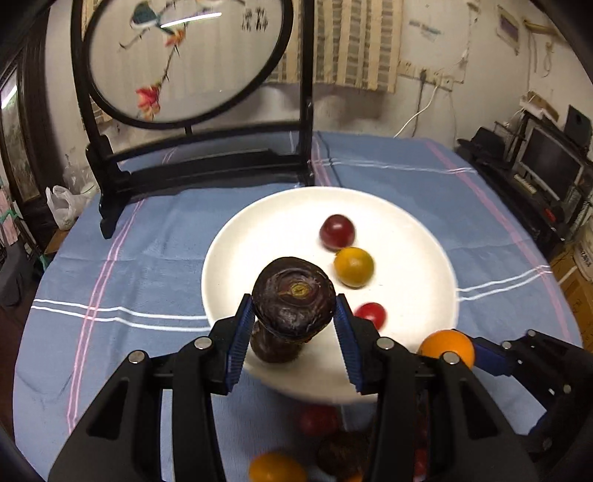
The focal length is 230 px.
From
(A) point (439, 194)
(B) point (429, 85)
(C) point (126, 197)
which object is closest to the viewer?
(C) point (126, 197)

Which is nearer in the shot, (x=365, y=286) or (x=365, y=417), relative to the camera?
(x=365, y=417)

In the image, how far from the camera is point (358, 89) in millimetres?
809

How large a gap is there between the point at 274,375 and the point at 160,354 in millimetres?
115

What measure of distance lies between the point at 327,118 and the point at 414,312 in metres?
0.957

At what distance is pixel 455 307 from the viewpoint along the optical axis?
169 millimetres

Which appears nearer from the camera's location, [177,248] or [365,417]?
[365,417]

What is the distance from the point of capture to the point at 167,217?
0.298m

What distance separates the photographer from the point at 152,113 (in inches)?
9.23

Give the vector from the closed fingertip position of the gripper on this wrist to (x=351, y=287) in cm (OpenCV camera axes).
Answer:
(5.9, 1.0, 9.2)

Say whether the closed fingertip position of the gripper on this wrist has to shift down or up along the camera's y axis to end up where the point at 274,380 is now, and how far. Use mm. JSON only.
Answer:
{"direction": "down", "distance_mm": 59}

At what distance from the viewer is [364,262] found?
20.7cm

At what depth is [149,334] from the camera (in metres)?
0.182

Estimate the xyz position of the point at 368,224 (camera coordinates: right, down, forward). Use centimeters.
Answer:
(9.6, -2.5, 28.0)

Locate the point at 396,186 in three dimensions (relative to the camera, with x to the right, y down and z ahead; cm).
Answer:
(18.4, -10.1, 36.6)

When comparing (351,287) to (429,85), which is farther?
(429,85)

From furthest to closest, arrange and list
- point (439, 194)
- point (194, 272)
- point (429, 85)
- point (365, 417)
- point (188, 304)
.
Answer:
point (429, 85)
point (439, 194)
point (194, 272)
point (188, 304)
point (365, 417)

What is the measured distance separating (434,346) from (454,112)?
131.3 centimetres

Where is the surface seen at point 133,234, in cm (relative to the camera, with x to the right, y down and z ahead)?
(-23.6, -1.4, 27.7)

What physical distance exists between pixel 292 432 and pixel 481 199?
19.97 inches

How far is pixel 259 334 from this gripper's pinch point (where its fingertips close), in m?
0.054

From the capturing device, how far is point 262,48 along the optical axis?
21.0cm

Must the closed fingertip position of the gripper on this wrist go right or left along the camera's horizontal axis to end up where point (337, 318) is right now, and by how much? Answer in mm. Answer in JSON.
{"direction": "right", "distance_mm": 22}

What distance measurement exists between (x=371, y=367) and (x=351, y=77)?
34.70 inches

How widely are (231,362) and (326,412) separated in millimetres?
105

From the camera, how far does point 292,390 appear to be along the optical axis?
130 mm

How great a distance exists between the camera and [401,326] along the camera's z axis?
0.190m
